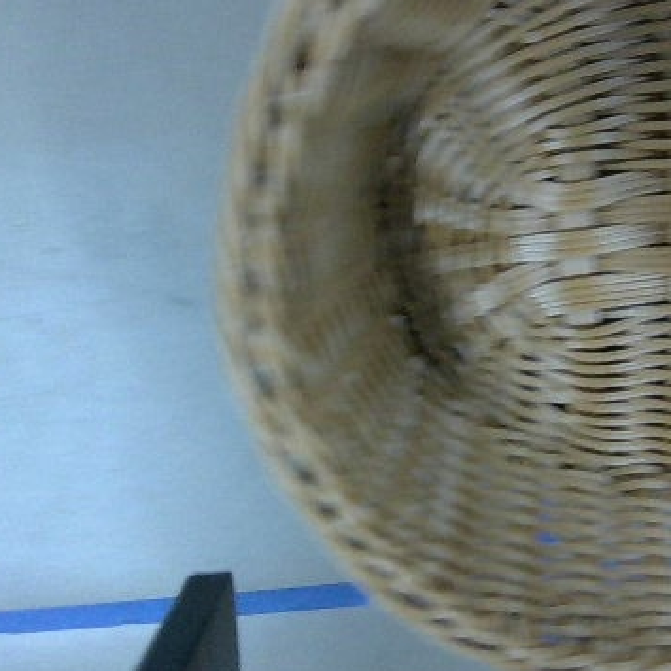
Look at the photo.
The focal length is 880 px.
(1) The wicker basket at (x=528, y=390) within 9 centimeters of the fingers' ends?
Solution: no
